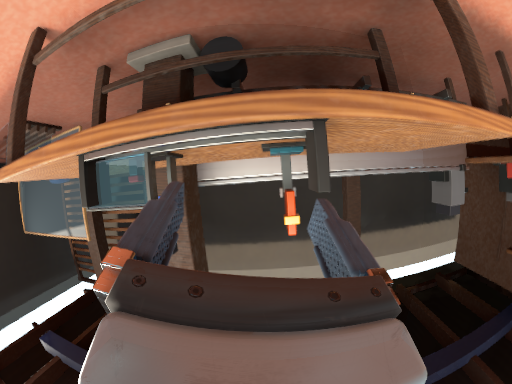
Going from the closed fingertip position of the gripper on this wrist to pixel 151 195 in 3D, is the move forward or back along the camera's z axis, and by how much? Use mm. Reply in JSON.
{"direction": "forward", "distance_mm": 281}

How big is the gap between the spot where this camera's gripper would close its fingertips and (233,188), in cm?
485.4

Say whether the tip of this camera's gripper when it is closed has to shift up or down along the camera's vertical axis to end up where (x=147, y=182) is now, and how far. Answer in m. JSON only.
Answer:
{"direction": "up", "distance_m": 0.032}

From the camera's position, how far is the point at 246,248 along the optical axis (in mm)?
5077

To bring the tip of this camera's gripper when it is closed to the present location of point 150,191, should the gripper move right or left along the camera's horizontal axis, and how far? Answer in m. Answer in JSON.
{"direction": "left", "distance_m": 0.226}

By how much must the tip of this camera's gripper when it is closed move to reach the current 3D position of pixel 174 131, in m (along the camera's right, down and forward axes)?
(-0.143, -0.121, 0.206)

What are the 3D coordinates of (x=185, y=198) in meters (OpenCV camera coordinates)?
(-0.390, 0.036, 1.144)

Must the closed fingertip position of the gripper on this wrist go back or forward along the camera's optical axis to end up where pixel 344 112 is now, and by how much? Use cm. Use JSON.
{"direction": "forward", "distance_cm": 17.6}

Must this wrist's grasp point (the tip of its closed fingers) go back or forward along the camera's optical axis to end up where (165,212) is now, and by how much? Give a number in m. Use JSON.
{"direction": "back", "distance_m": 0.047}

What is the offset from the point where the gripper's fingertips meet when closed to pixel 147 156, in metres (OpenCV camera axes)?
(-0.233, -0.089, 0.271)

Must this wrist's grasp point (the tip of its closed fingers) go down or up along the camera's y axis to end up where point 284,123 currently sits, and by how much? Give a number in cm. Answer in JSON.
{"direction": "up", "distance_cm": 13.1}

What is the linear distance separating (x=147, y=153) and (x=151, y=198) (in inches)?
3.91

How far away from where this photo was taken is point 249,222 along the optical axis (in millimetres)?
5018

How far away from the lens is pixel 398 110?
0.32 metres

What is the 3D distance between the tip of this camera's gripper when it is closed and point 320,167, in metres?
0.24

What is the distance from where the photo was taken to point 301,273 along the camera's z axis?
18.470 feet

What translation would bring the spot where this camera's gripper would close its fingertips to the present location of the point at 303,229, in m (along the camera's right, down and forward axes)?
(1.130, 0.877, 4.788)

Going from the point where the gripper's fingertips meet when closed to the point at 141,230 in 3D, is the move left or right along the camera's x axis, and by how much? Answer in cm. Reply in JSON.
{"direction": "left", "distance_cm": 4.8}
